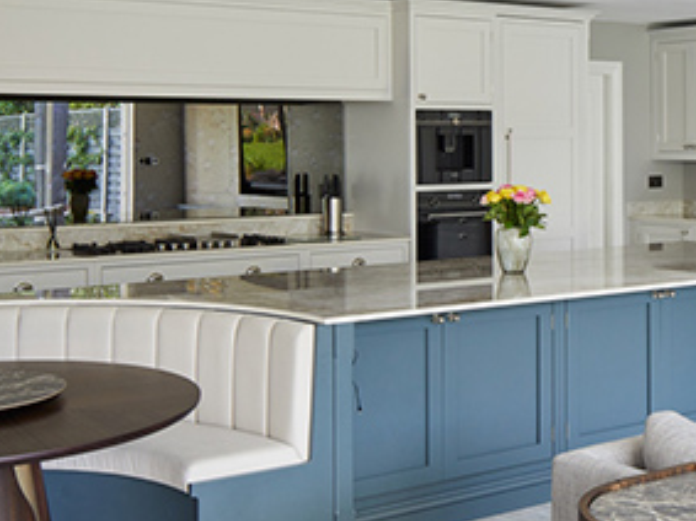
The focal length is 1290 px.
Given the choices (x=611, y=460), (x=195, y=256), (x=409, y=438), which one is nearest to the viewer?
(x=611, y=460)

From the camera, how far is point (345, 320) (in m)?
4.02

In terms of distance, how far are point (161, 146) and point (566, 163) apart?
2531 mm

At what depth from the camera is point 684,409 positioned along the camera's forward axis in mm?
5391

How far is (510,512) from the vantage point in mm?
4786

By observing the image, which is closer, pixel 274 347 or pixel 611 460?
pixel 611 460

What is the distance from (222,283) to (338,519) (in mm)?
1272

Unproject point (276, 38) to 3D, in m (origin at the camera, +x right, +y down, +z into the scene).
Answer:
(-0.37, -1.17, 6.96)

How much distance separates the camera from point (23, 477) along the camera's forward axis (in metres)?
3.32

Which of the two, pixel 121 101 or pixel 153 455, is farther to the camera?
pixel 121 101

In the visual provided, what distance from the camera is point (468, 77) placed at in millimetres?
7492

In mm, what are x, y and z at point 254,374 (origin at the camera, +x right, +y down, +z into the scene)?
(-288, 357, 4043)

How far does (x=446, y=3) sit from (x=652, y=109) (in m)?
2.52

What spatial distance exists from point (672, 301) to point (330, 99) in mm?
2577

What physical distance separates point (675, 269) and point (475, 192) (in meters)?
2.21

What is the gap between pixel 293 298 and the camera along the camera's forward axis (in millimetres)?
4470

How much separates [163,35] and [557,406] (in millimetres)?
2935

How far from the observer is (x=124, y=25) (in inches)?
256

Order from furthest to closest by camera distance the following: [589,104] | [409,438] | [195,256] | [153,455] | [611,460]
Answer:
[589,104]
[195,256]
[409,438]
[153,455]
[611,460]

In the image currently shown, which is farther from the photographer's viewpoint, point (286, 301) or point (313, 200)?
point (313, 200)

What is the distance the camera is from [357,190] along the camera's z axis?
7776 millimetres

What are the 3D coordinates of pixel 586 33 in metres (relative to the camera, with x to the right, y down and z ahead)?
(1.49, -1.41, 8.03)

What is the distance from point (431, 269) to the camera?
546 centimetres
